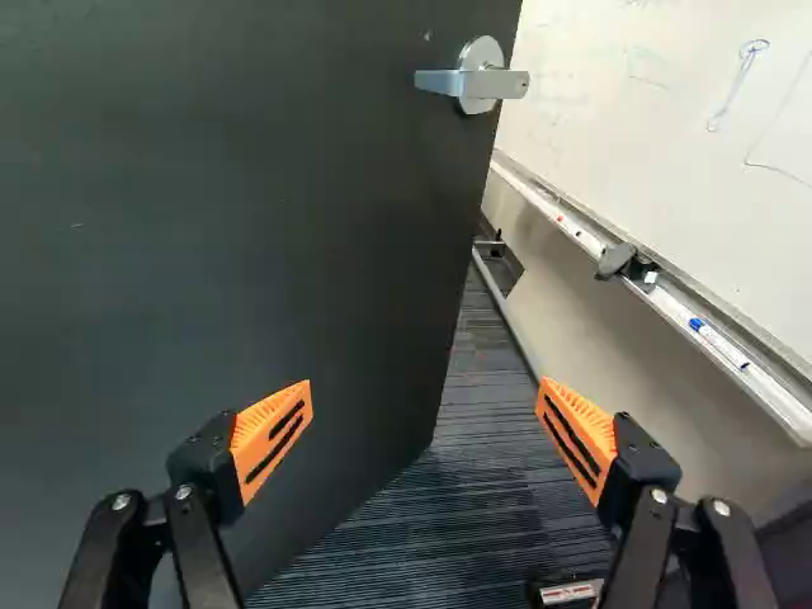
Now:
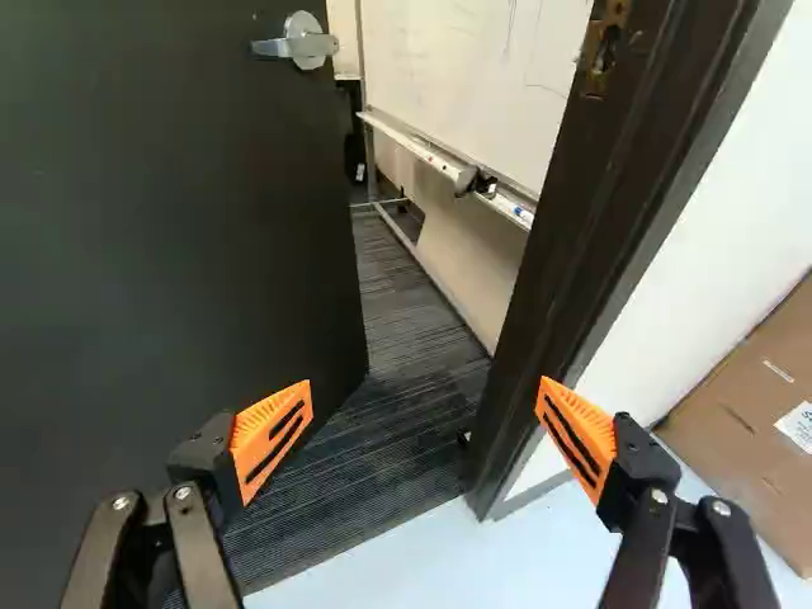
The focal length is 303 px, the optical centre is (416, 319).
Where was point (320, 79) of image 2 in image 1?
[479, 126]
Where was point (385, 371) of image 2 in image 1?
[447, 448]
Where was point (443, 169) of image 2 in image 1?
[576, 235]
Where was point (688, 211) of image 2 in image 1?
out of view
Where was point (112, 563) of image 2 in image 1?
on the gripper
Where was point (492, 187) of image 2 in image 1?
[652, 276]
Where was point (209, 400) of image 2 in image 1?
hidden
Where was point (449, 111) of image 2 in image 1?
[600, 169]
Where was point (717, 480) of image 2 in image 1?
out of view
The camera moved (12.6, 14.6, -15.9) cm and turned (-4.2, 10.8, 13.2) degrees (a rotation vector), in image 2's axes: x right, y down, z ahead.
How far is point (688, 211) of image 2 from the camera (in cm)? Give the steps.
Same point in image 1: out of view, so can't triangulate
Estimated depth ≈ 29.2 cm
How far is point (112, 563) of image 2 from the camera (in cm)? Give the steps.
Same point in image 1: it moves with the camera, so can't triangulate
Estimated depth ≈ 8.1 cm
